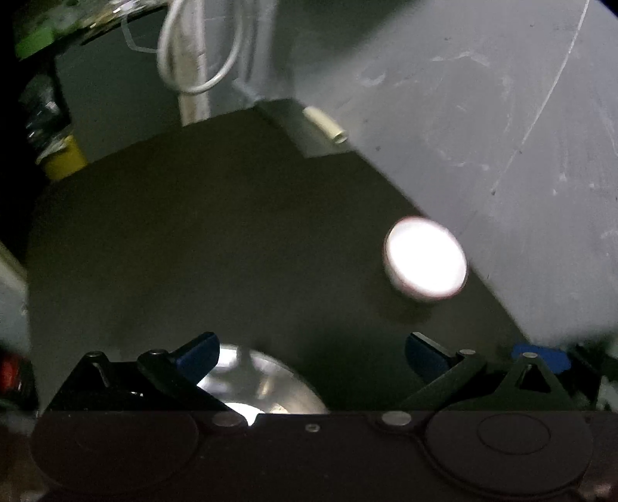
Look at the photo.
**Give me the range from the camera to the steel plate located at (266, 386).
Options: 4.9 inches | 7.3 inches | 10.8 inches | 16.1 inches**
7.3 inches

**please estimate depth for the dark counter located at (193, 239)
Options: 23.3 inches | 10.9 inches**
10.9 inches

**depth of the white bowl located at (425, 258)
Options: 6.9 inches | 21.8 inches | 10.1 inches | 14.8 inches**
10.1 inches

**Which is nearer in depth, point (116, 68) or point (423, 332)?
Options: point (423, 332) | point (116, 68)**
point (423, 332)

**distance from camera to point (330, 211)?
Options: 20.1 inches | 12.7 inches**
12.7 inches

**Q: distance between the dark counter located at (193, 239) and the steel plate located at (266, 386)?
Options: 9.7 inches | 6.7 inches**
6.7 inches

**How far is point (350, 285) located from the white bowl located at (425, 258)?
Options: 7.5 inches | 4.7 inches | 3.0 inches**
3.0 inches

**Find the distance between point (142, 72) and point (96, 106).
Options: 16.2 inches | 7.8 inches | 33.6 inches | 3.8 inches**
7.8 inches

